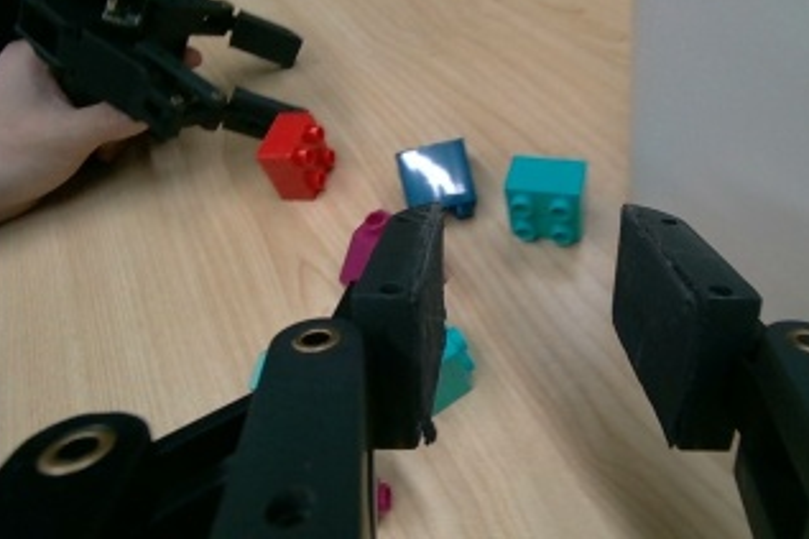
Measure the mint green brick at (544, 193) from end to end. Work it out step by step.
Physical size ≈ 3.3 cm
Endpoints: (542, 235), (547, 158)
Apparent size = sqrt((547 - 542)^2 + (235 - 158)^2) = 77 px
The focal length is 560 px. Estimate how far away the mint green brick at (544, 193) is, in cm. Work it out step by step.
Distance = focal length * physical size / apparent size = 560 * 3.3 / 77 = 24.0 cm
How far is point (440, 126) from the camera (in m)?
0.30
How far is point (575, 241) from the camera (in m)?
0.24
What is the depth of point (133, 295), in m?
0.26
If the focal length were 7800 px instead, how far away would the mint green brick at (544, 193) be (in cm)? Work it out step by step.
Distance = focal length * physical size / apparent size = 7800 * 3.3 / 77 = 334.3 cm
